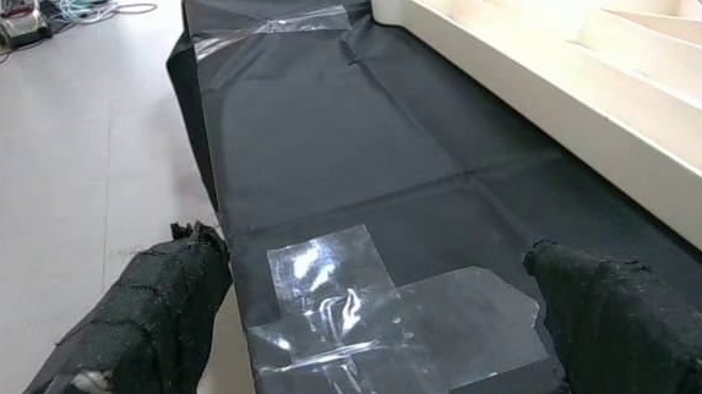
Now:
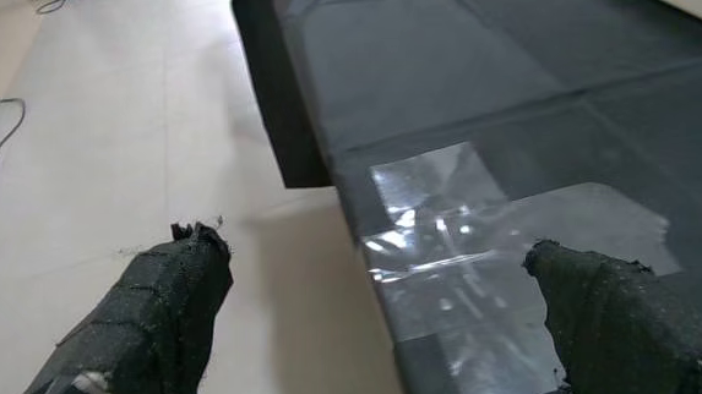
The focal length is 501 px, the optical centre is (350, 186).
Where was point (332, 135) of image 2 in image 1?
[234, 216]
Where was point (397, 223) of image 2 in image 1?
[286, 312]
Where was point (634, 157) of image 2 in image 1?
[515, 239]
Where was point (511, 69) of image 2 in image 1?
[413, 147]
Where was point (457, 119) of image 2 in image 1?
[356, 200]
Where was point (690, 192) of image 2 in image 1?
hidden
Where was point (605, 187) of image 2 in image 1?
[487, 271]
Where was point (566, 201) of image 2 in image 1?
[449, 286]
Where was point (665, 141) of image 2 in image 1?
[546, 222]
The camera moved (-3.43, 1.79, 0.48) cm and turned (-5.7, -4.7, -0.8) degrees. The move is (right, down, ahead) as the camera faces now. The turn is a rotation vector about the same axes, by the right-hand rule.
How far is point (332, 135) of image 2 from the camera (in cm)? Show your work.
Match in image 1: (234, 216)
Lens distortion: small
Corrected for the turn = (234, 216) rotated by (5.7, 4.7, 0.8) degrees = (277, 165)
Parallax in x = 277 - 332 = -55 px
Pixels from centre = 277 - 350 = -73 px
Depth = (focal length · move right - pixels from centre · move ahead) / parallax = (501 · (-3.43) - (-73) · 0.48) / (-55) = (-1718.43 - (-35.04)) / (-55) = -1683.39 / (-55) = 30.6 cm
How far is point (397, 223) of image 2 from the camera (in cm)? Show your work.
Match in image 1: (286, 312)
Lens distortion: small
Corrected for the turn = (286, 312) rotated by (5.7, 4.7, 0.8) degrees = (327, 259)
Parallax in x = 327 - 397 = -70 px
Pixels from centre = 327 - 350 = -23 px
Depth = (focal length · move right - pixels from centre · move ahead) / parallax = (501 · (-3.43) - (-23) · 0.48) / (-70) = (-1718.43 - (-11.04)) / (-70) = -1707.39 / (-70) = 24.4 cm
